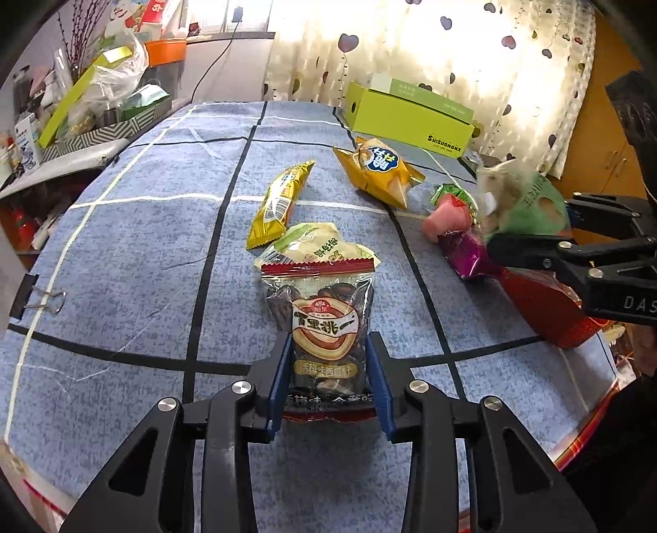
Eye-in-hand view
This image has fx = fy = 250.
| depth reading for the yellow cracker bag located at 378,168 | 233 mm |
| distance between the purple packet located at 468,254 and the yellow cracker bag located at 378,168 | 120 mm |
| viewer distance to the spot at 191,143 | 289 mm |
